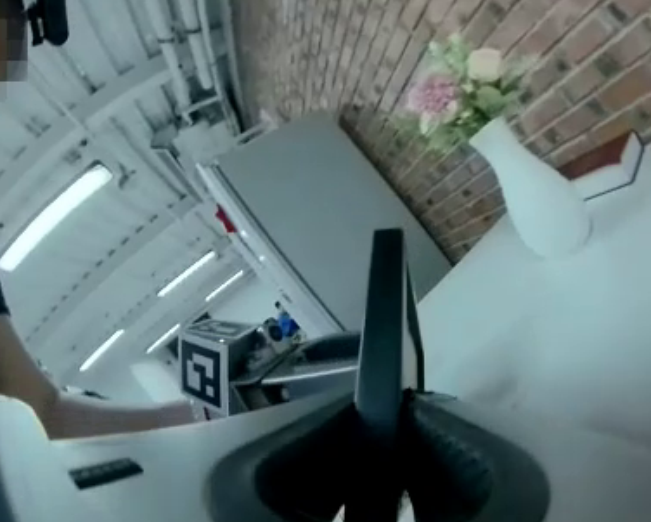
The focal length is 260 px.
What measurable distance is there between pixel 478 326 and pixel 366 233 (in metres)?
0.651

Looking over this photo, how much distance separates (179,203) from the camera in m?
3.211

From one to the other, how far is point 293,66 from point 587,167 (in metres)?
1.273

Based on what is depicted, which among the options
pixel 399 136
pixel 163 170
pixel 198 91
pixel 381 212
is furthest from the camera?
pixel 163 170

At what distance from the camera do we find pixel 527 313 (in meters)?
0.246

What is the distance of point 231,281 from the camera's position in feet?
14.920

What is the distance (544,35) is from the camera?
0.289 metres

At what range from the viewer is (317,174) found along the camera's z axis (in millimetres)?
943

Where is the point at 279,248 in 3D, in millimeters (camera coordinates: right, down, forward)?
(-154, -40, 879)

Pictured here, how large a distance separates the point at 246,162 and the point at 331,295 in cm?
56.5

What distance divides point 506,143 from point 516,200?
3.00 inches

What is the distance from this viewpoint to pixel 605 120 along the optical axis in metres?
0.287

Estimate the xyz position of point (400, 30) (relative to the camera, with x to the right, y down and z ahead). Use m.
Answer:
(0.180, -0.640, 0.553)

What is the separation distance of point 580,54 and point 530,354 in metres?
0.552

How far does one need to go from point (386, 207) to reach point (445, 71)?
0.731 meters

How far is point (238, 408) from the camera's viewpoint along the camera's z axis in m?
0.202

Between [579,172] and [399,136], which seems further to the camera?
[399,136]

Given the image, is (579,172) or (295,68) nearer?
(579,172)

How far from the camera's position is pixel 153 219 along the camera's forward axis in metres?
3.160

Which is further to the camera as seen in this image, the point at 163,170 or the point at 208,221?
the point at 208,221

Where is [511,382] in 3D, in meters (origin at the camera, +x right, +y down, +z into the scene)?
(0.166, 0.115, 0.188)

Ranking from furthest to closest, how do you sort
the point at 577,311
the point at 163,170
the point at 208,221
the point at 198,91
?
the point at 208,221
the point at 163,170
the point at 198,91
the point at 577,311

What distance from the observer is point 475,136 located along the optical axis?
27.9cm
